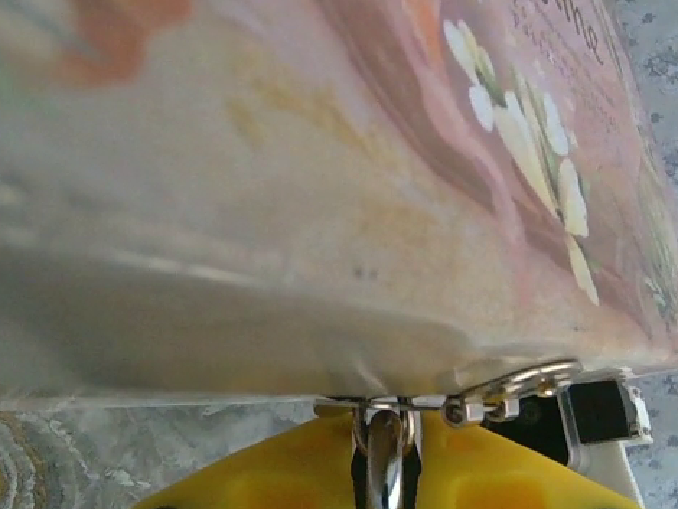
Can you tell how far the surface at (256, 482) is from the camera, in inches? Around 2.8 in.
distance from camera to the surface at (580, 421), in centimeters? Maybe 18.4 cm.
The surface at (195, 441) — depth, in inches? I'd estimate 7.5 in.
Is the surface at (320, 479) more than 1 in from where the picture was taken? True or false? True
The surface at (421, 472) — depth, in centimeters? The camera is 7.1 cm from the surface at (421, 472).
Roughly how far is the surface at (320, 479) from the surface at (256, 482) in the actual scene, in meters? I'd say 0.008 m.
